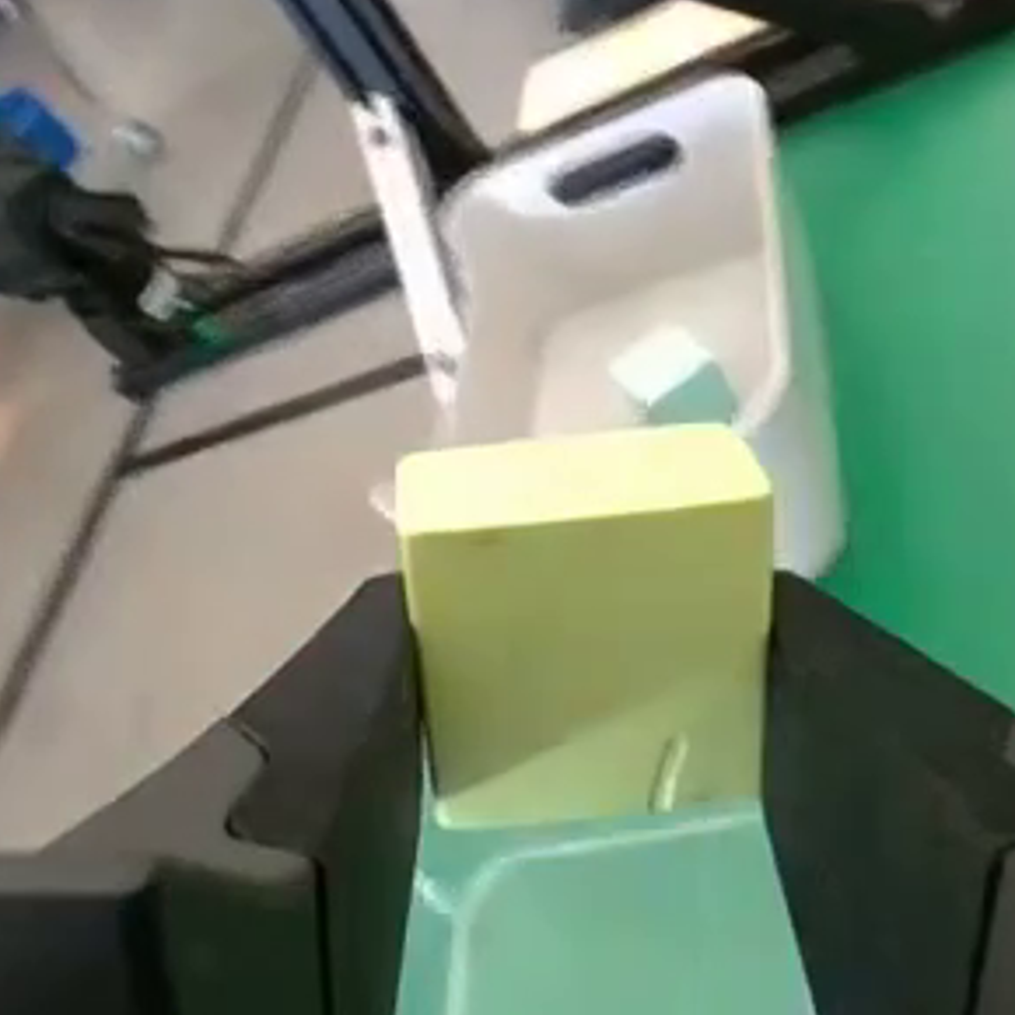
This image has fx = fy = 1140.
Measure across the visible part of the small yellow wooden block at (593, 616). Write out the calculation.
Real size ≈ 3.3 cm
Edge pixels: (577, 439), (612, 812)
Size in the image = √((612 - 577)² + (812 - 439)²) = 375 px
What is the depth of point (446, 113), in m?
0.55
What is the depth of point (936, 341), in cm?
39.4
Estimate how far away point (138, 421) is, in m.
2.65
